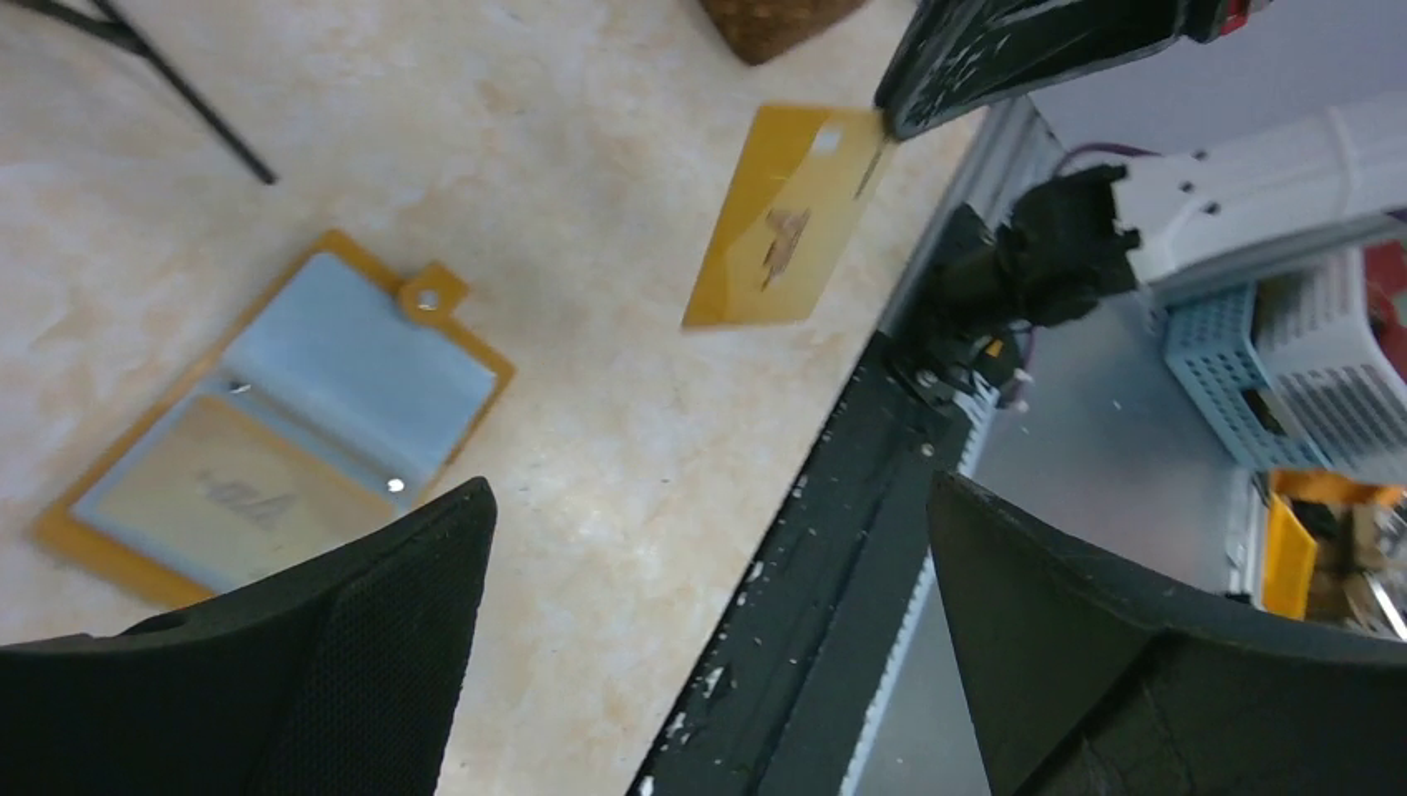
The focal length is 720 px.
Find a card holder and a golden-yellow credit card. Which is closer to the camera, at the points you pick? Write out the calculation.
Card holder: pixel (296, 446), depth ≈ 28.8 cm
Golden-yellow credit card: pixel (813, 161), depth ≈ 21.5 cm
Comparison: 21.5 < 28.8
Closer to the camera: golden-yellow credit card
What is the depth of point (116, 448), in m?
0.262
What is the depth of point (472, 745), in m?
0.311
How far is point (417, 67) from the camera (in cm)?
36.2
